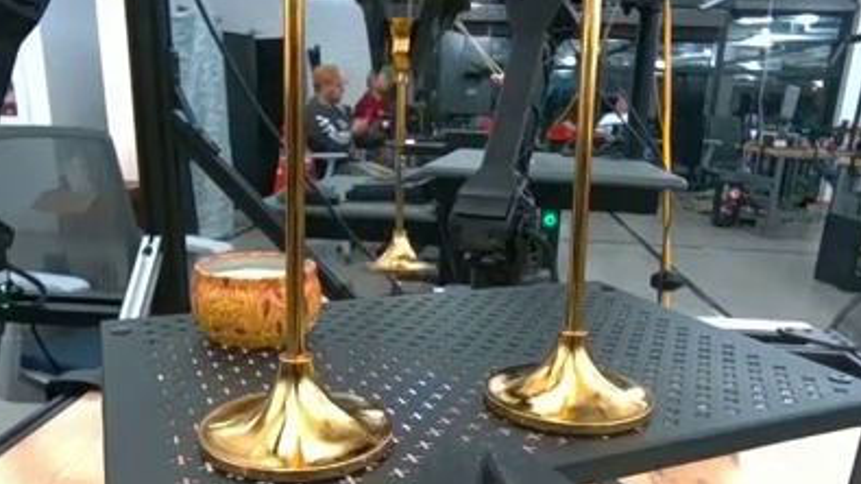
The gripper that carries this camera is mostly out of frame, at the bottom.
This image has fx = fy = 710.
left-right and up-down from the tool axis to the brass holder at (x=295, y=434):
left: 4.8cm and down: 5.1cm
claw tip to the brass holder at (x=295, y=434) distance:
12.8cm
